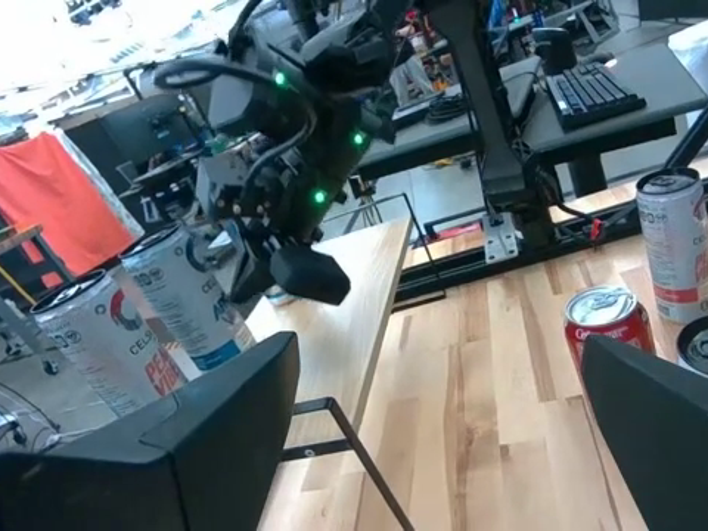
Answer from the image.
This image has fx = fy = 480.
closer to viewer the spot at pixel column 83, row 55 vs the keyboard at pixel column 593, row 90: keyboard at pixel column 593, row 90
viewer distance to the spot at pixel column 546, row 434 (inches): 17
lens-to-spot at pixel column 307, row 109 distance (inches): 14
the spot at pixel column 33, row 111 z-depth (inches): 191
nearer item, the spot at pixel column 236, row 407 vs the spot at pixel column 396, row 146: spot at pixel column 236, row 407
the spot at pixel column 143, row 382 depth (inches): 15
